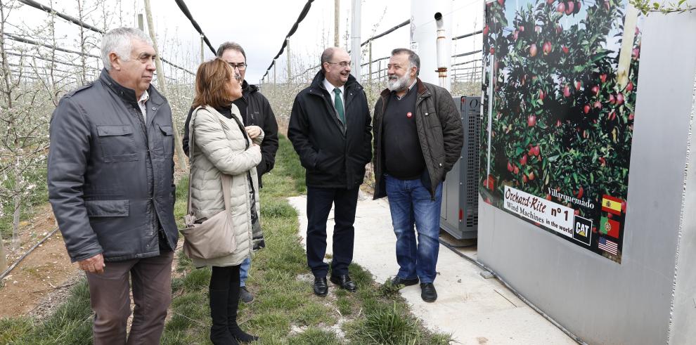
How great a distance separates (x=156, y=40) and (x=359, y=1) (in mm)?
3822

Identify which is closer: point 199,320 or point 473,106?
point 199,320

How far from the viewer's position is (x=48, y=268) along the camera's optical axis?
163 inches

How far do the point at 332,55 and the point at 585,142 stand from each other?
1.78 m

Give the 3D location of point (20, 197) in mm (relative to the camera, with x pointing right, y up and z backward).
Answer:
(-2886, -217, -3988)

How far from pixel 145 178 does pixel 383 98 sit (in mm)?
1920

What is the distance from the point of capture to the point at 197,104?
2.54 meters

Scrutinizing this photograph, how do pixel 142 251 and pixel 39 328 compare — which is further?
pixel 39 328

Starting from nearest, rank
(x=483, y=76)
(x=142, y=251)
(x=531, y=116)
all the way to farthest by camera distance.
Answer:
(x=142, y=251) < (x=531, y=116) < (x=483, y=76)

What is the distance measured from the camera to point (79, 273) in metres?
4.08

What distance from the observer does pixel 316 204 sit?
3498mm

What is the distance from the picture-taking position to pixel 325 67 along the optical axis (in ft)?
11.0

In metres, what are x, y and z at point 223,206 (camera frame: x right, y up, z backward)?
(-0.68, -0.19, -2.50)

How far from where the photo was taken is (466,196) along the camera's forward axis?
449cm

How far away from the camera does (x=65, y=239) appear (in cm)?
187

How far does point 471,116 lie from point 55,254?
4.31m

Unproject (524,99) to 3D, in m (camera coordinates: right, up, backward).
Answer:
(1.24, 0.51, -3.19)

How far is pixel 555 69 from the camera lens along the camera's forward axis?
2838mm

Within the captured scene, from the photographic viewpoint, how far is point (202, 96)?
8.25 feet

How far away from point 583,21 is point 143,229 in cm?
260

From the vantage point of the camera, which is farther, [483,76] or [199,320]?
[483,76]

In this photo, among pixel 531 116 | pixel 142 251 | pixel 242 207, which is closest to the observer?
pixel 142 251

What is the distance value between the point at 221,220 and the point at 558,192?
207 centimetres
